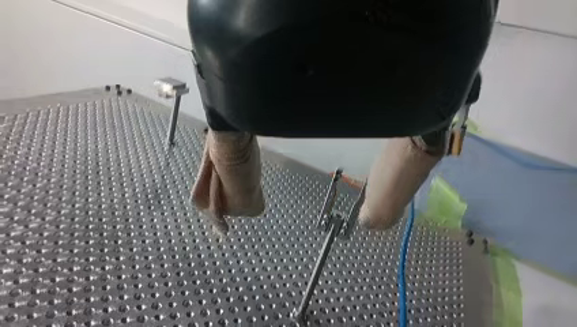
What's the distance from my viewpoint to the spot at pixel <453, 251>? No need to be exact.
65 cm.
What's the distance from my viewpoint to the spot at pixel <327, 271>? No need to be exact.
51 cm.
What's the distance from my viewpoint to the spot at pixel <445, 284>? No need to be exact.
56 cm.
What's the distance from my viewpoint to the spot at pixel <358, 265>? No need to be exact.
54 cm.
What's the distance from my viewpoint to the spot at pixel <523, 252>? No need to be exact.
73 cm.
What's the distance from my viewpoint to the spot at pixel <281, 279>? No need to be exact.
47 cm.
